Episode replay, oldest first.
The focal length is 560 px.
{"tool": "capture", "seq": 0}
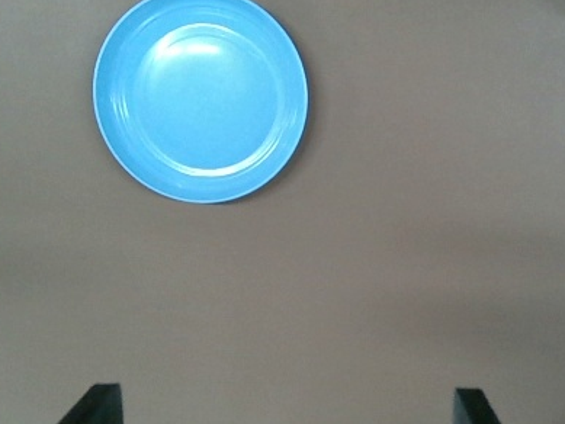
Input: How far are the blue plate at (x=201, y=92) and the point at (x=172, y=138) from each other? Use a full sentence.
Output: distance from the blue plate at (x=201, y=92) to the point at (x=172, y=138) is roughly 54 mm
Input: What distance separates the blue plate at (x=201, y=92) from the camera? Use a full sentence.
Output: The distance between the camera and the blue plate at (x=201, y=92) comes out to 544 mm.
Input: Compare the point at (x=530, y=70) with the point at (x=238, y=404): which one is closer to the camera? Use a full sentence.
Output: Looking at the point at (x=530, y=70) and the point at (x=238, y=404), the camera sits closer to the point at (x=530, y=70).
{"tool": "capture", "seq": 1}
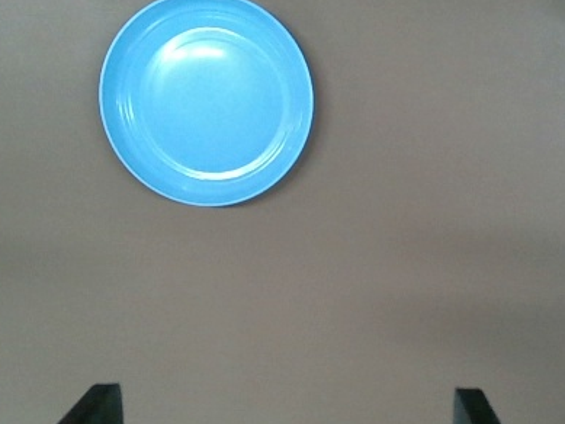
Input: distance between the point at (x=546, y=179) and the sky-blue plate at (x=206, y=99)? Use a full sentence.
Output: The segment joining the point at (x=546, y=179) and the sky-blue plate at (x=206, y=99) has a length of 343 mm.
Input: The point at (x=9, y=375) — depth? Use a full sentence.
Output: The image puts the point at (x=9, y=375) at a depth of 629 mm.
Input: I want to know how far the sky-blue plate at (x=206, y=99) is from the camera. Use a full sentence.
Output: The depth of the sky-blue plate at (x=206, y=99) is 546 mm.
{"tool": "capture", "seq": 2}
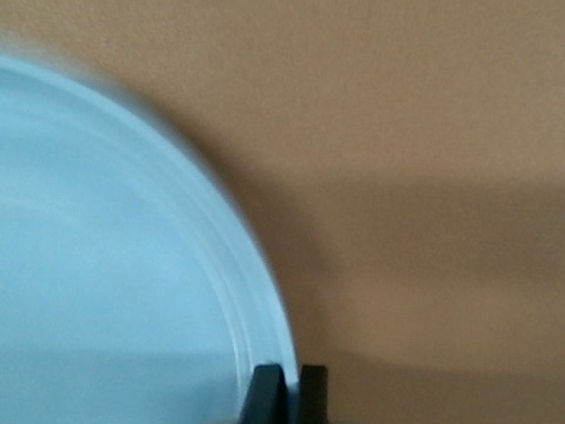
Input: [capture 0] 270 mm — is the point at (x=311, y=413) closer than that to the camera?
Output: No
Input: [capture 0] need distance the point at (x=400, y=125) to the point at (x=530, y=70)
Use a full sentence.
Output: The point at (x=530, y=70) lies at a distance from the point at (x=400, y=125) of about 136 mm.
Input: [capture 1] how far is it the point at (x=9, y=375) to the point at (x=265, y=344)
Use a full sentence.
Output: The distance separating the point at (x=9, y=375) and the point at (x=265, y=344) is roughly 277 mm.
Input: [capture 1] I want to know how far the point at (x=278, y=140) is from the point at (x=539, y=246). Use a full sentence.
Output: From the point at (x=278, y=140) to the point at (x=539, y=246) it is 285 mm.
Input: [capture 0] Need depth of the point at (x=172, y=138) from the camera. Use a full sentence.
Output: The camera is separated from the point at (x=172, y=138) by 555 mm.
